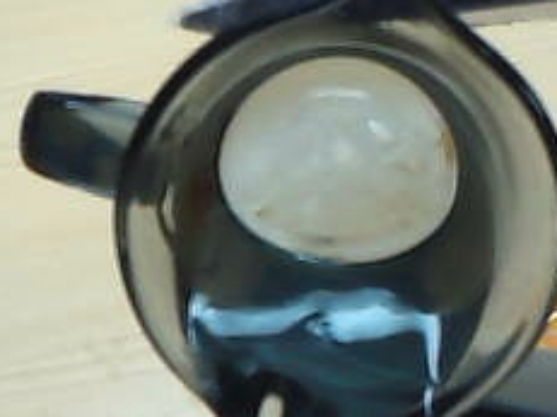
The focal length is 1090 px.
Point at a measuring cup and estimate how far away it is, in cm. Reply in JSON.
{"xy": [341, 230], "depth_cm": 16.0}
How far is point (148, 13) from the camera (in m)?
0.611
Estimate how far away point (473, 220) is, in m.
0.153
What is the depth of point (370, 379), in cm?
15.4
